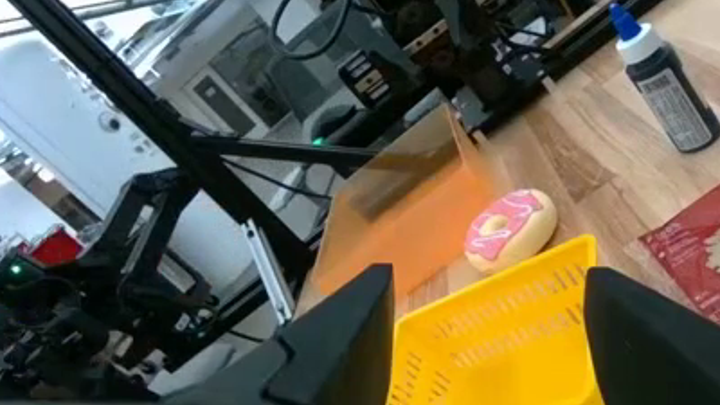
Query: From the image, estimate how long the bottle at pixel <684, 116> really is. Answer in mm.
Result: 121 mm
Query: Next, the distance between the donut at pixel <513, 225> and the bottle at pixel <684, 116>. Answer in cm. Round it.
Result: 15 cm
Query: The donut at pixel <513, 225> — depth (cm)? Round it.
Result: 46 cm
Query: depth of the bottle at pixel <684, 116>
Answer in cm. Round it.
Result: 41 cm
